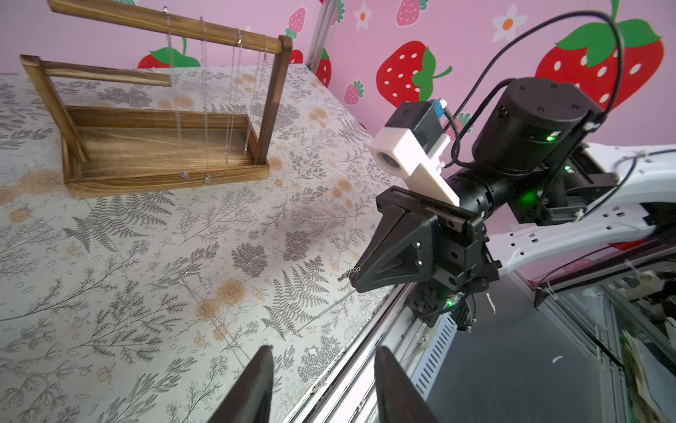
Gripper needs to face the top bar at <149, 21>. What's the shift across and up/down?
The offset is 18.5 cm to the left and 14.9 cm up.
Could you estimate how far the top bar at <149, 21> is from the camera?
Maybe 24.3 cm.
